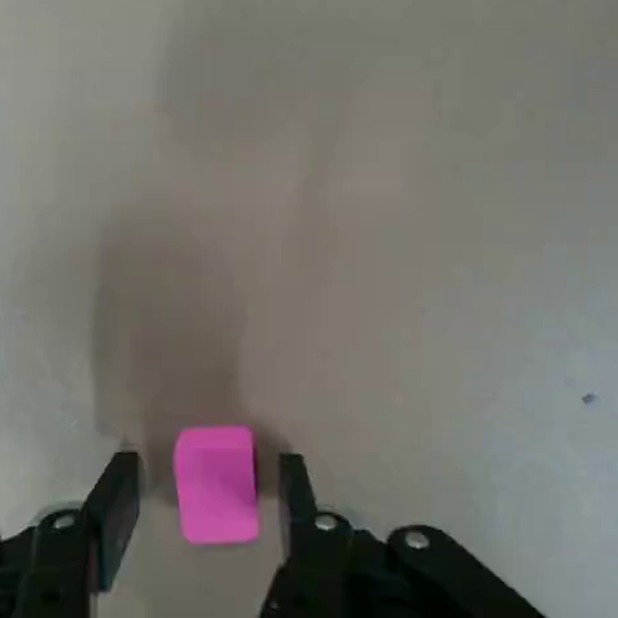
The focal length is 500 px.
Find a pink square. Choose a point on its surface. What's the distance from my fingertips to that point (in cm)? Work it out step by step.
Where the fingertips would meet: at (210, 477), depth ≈ 15.6 cm
Pink square: at (213, 456), depth ≈ 14.6 cm
Ahead = object depth - fingertip depth = 14.6 - 15.6 = -1.0 cm
Right of the fingertips ≈ 0.1 cm
Down from the fingertips ≈ -0.9 cm
Straight-line distance = √(ahead² + right² + down²) = √((-1.0)² + 0.1² + (-0.9)²) = 1.3 cm
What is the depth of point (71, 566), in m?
0.086
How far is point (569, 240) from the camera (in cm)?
14.0
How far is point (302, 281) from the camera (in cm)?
14.4
